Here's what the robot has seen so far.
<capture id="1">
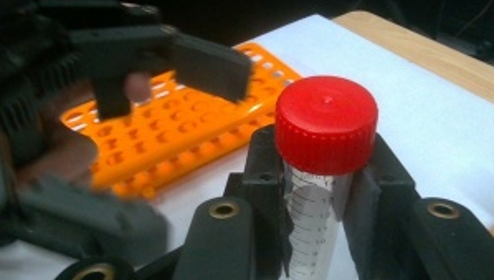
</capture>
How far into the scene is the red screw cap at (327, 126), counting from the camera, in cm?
The red screw cap at (327, 126) is at a depth of 5.9 cm.
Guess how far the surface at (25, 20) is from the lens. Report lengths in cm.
From where the picture was taken, the surface at (25, 20) is about 15.5 cm away.
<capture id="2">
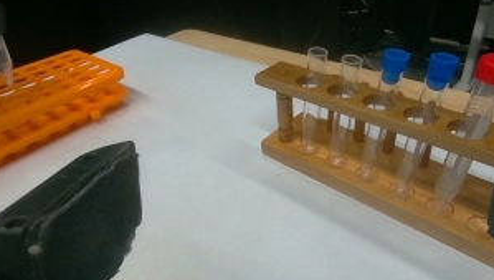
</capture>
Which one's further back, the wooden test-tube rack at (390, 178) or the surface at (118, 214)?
In terms of distance to the camera, between the wooden test-tube rack at (390, 178) and the surface at (118, 214) the larger belongs to the wooden test-tube rack at (390, 178).
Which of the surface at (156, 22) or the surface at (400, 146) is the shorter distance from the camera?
Looking at the surface at (156, 22) and the surface at (400, 146), the camera sits closer to the surface at (400, 146).
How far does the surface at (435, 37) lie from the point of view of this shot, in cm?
The camera sees the surface at (435, 37) at a depth of 197.5 cm.
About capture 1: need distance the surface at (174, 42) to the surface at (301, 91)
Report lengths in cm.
The surface at (301, 91) lies at a distance from the surface at (174, 42) of about 11.6 cm.
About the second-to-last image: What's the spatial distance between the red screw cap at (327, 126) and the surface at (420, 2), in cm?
The actual distance between the red screw cap at (327, 126) and the surface at (420, 2) is close to 163.3 cm.
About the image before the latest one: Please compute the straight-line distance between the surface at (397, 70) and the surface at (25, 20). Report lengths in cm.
The segment joining the surface at (397, 70) and the surface at (25, 20) has a length of 40.6 cm.
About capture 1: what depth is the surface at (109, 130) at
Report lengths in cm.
The z-distance from the camera to the surface at (109, 130) is 36.1 cm.
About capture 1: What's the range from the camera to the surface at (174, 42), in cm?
The distance between the lens and the surface at (174, 42) is 16.8 cm.
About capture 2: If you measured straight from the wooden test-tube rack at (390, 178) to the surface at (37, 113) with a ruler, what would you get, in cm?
In the real scene, the wooden test-tube rack at (390, 178) and the surface at (37, 113) are separated by 34.7 cm, point to point.
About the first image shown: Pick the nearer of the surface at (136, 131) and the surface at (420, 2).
Out of the surface at (136, 131) and the surface at (420, 2), closest to the camera is the surface at (136, 131).
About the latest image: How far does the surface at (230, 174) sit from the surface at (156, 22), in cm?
The estimated distance from the surface at (230, 174) to the surface at (156, 22) is 127.9 cm.
